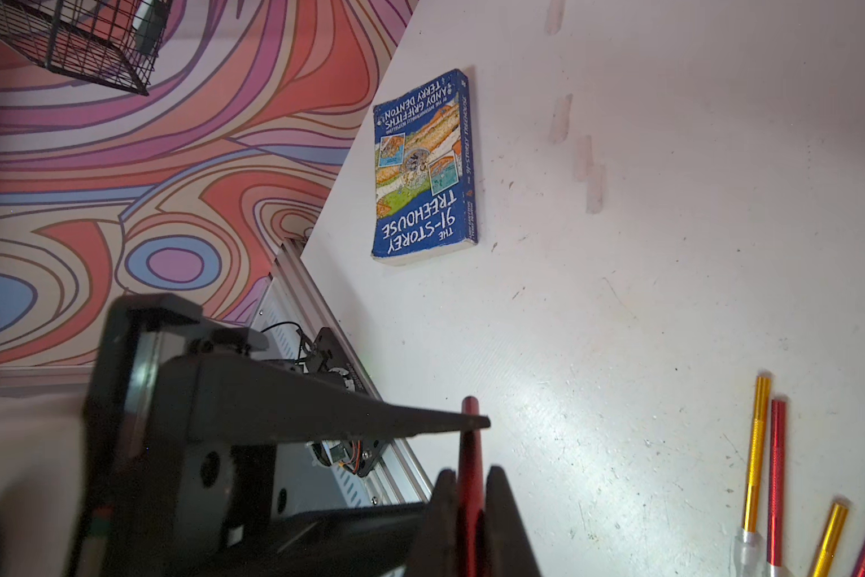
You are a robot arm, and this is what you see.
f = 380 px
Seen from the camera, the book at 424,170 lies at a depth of forty-five centimetres.
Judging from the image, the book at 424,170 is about twenty centimetres long.
